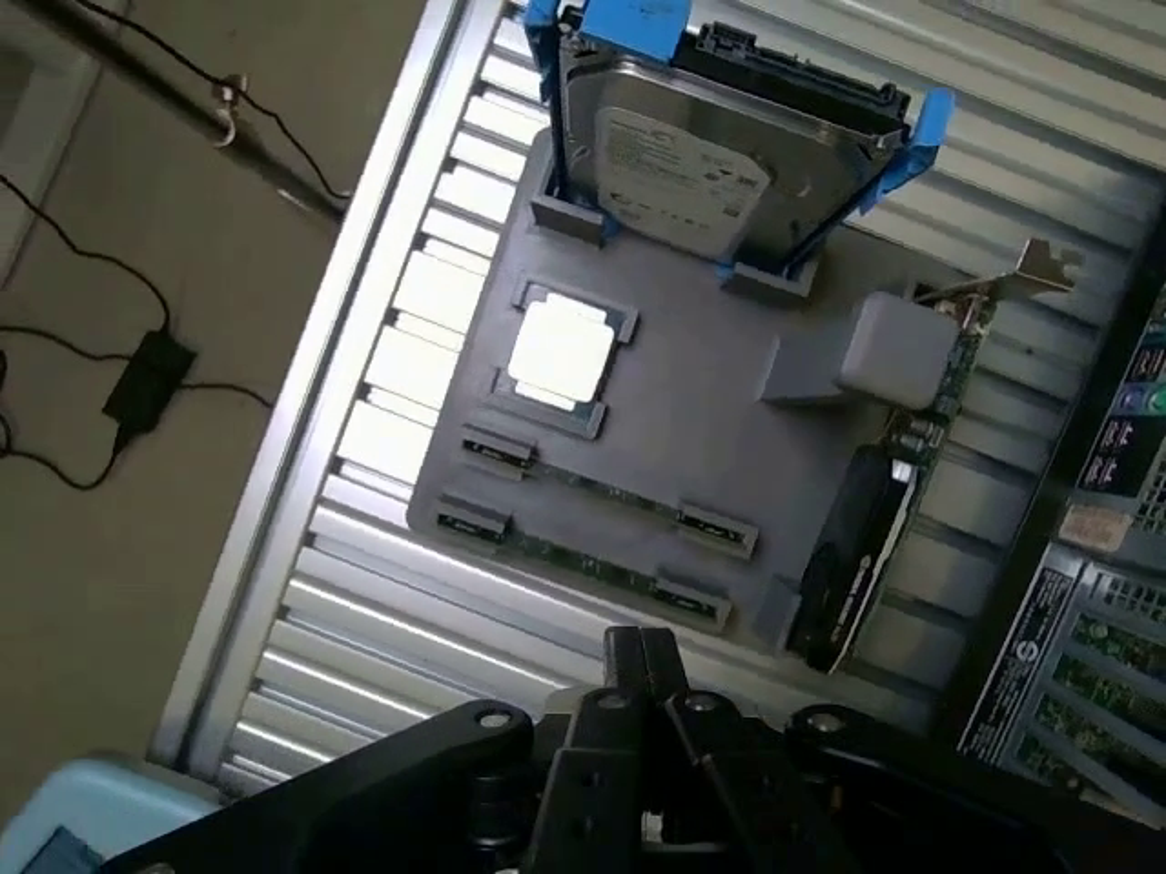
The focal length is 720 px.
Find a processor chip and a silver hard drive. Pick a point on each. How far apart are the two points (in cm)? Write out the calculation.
Processor chip: pixel (562, 352), depth ≈ 33.3 cm
Silver hard drive: pixel (702, 164), depth ≈ 23.9 cm
Offset in the image plane ≈ 7.1 cm
Depth offset = 33.3 - 23.9 = 9.4 cm
Distance = √(offset in the image plane² + depth offset²) = √(7.1² + 9.4²) = 11.8 cm
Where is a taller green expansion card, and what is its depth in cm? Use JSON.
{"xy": [875, 528], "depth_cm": 27.3}
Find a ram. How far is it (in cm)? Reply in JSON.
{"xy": [602, 488], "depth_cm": 34.7}
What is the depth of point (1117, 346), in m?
0.33
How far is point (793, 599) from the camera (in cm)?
31.2
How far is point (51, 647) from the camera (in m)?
1.23
